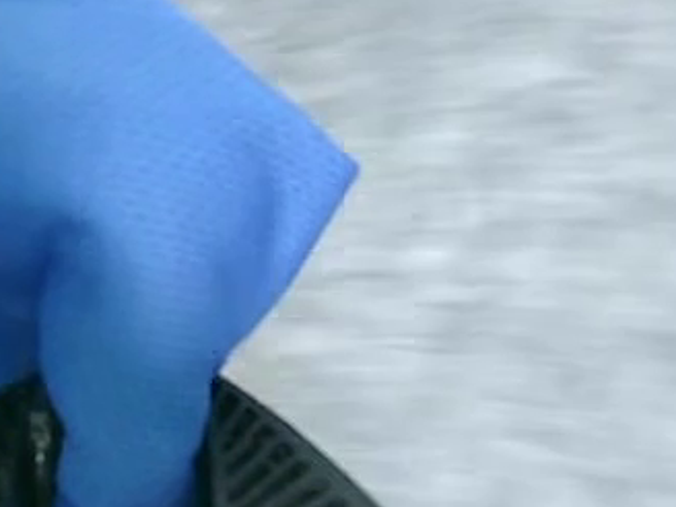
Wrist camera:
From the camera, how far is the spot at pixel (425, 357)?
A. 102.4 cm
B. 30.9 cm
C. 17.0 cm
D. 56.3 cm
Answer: C. 17.0 cm
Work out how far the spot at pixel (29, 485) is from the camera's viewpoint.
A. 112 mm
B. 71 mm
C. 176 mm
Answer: A. 112 mm
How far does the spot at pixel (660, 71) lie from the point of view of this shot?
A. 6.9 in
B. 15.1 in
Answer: A. 6.9 in
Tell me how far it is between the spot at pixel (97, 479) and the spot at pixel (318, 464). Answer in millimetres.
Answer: 31 mm.
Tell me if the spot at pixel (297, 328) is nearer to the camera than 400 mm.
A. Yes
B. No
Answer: A. Yes
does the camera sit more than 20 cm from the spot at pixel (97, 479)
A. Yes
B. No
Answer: B. No
